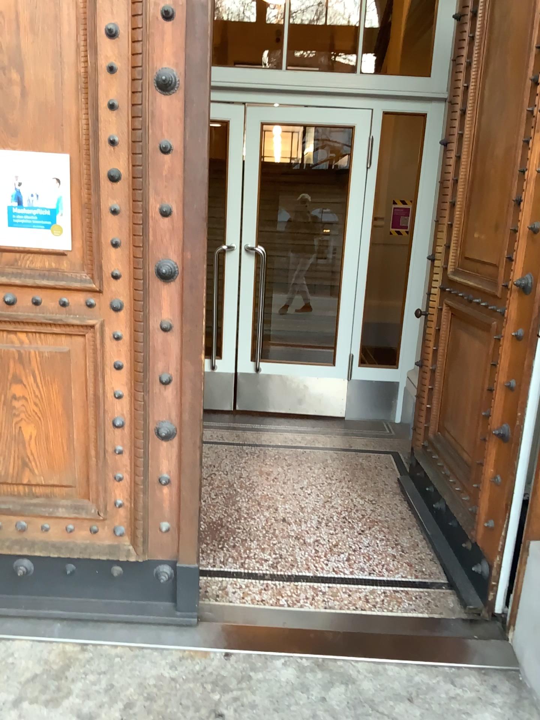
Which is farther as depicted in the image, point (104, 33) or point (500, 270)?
point (500, 270)

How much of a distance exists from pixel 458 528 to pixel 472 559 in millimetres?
166

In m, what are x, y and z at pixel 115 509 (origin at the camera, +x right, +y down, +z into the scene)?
(-0.56, 0.58, 2.20)

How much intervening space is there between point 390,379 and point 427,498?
1602 millimetres

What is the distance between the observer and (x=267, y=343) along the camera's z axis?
4438mm

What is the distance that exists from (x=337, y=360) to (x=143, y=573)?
8.23 feet

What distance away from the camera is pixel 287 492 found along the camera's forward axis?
11.0 feet

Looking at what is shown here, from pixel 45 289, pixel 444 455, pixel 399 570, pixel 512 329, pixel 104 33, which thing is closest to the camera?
pixel 104 33

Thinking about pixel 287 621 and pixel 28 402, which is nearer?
pixel 28 402

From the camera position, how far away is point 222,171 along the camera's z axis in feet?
13.8

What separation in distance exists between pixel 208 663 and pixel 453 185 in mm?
2348

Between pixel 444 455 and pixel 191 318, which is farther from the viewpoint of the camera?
pixel 444 455

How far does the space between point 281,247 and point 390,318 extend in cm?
95

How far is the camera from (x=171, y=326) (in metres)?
1.99

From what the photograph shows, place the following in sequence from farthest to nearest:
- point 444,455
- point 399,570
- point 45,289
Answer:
point 444,455 > point 399,570 > point 45,289

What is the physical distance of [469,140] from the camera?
2734 millimetres

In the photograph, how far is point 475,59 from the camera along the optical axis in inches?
106

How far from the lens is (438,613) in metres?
2.39

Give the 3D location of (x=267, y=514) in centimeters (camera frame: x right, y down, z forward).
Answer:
(-1, 84, 309)

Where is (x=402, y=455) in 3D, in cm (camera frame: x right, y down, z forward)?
(83, 65, 375)

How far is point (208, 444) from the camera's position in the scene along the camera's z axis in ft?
12.7

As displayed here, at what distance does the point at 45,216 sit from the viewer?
195 cm

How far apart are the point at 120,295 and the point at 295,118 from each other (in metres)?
2.55
